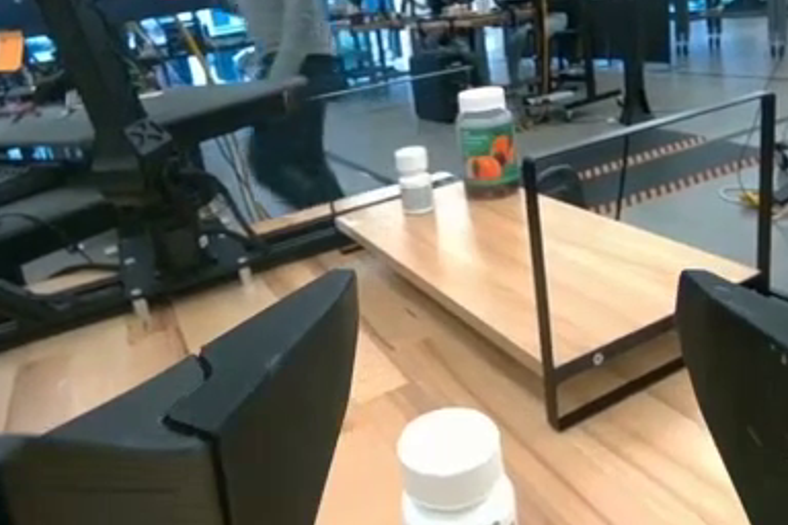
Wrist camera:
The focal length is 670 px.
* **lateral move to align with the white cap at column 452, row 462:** left: 0.6 in
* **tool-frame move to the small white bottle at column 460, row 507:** left: 0.5 in / down: 6.3 in / forward: 4.2 in
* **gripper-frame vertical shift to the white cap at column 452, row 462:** down: 5.6 in
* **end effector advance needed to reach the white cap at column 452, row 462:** 4.4 in
